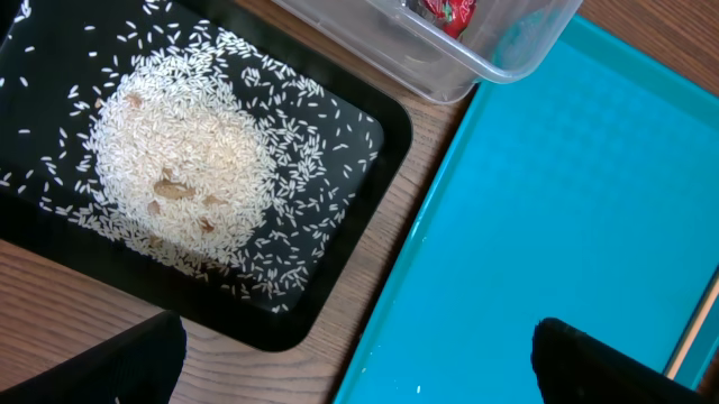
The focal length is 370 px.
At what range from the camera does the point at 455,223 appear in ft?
0.941

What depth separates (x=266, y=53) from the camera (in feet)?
0.824

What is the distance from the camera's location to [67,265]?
0.739 feet

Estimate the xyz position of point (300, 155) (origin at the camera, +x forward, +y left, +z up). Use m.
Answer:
(0.263, 0.043, 0.034)

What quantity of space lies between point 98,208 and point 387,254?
20.7 centimetres

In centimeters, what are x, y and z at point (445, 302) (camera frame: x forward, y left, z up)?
(29.4, -6.8, -8.0)

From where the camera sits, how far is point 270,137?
10.17 inches

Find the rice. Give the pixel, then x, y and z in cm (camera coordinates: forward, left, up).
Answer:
(180, 168), at (25.1, 12.5, 2.4)

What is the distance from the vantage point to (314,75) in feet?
0.837

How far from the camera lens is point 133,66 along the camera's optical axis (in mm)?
241

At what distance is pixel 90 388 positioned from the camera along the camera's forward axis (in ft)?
0.206

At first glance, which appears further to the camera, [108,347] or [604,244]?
[604,244]

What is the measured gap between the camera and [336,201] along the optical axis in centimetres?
27.1

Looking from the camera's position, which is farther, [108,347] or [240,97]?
[240,97]

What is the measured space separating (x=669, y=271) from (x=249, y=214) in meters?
0.361

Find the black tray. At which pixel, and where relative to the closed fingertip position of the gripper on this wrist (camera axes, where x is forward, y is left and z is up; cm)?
(294, 322), offset (17.2, 4.8, -5.4)

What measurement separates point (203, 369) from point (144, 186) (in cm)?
14.4

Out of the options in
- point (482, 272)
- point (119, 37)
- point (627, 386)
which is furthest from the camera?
point (482, 272)

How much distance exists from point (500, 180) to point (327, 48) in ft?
0.540
